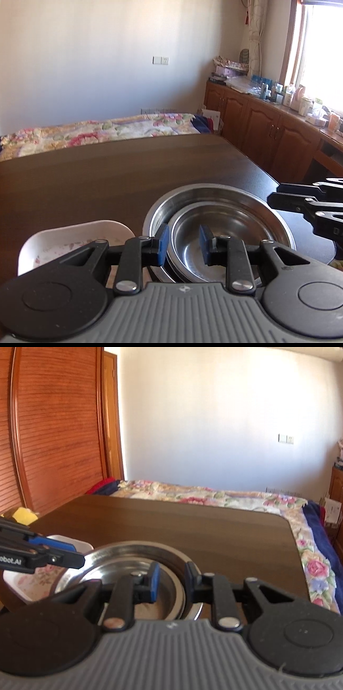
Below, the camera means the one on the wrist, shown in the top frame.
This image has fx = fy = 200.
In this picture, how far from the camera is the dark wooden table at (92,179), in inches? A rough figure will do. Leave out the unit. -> 14
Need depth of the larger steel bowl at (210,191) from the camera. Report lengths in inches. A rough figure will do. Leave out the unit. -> 9
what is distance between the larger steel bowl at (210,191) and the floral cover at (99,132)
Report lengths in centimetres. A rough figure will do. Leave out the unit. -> 113
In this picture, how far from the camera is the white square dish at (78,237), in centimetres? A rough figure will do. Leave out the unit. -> 22
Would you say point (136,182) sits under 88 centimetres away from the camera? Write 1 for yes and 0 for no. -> 1
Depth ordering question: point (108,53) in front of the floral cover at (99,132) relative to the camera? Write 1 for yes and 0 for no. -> 0
